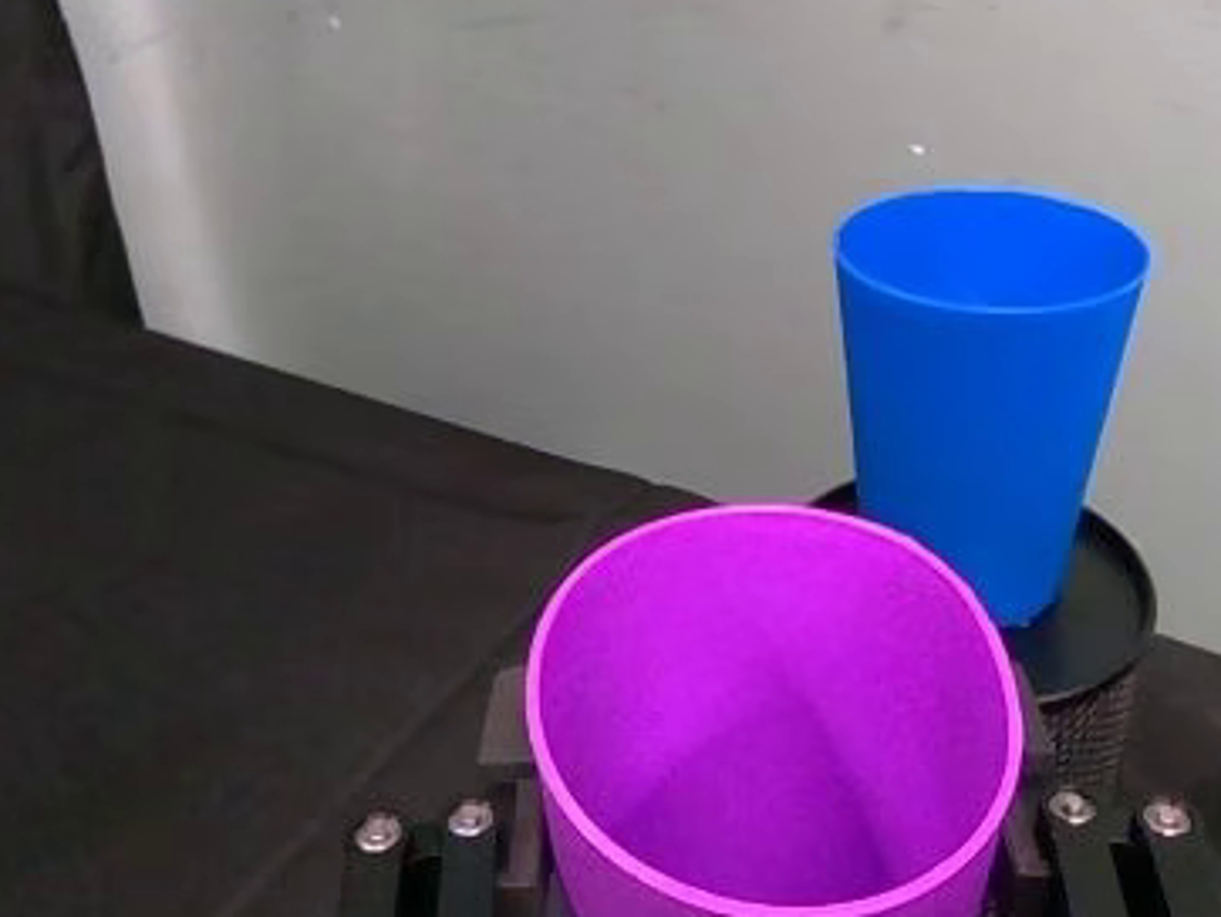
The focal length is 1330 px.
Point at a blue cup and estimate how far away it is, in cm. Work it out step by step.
Position in the image: (969, 446)
Endpoints: (844, 359), (1101, 429)
Span in pixels = √((1101 - 844)² + (429 - 359)²) = 266 px
Actual span ≈ 5.3 cm
Depth = focal length · actual span / span in pixels = 1330 · 5.3 / 266 = 26.5 cm
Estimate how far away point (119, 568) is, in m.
0.465
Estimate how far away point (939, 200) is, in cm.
29.6
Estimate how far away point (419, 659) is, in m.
0.422
